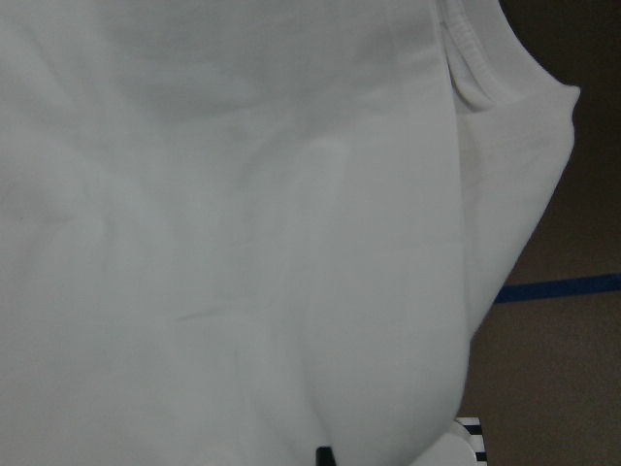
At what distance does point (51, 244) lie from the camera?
1.044 feet

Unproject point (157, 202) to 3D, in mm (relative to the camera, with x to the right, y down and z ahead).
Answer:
(-103, -20, 300)

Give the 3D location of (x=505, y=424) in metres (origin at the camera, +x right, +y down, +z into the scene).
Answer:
(0.120, 0.120, 0.278)

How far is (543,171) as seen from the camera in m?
0.238

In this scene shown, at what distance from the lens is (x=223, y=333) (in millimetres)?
300

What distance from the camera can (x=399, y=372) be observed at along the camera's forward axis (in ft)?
0.807

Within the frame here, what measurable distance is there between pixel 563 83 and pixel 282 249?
181mm

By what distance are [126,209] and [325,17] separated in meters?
0.178

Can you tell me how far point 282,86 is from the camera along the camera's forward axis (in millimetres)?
265

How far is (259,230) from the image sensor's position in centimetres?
28.8

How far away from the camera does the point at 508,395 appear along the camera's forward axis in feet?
0.899

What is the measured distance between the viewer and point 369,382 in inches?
9.78

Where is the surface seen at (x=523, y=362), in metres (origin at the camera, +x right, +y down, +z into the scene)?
(0.126, 0.078, 0.268)

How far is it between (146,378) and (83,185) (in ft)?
0.459

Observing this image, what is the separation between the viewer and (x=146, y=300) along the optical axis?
314mm

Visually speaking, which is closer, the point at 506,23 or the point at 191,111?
the point at 506,23

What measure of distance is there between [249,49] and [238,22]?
0.052ft

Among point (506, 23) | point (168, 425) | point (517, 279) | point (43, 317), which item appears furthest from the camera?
point (43, 317)

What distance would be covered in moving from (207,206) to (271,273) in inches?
2.37

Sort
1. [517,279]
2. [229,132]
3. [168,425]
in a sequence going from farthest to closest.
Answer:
[168,425], [229,132], [517,279]

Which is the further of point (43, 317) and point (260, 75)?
point (43, 317)

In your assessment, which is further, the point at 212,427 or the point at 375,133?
the point at 212,427

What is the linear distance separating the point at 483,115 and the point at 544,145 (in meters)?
0.035
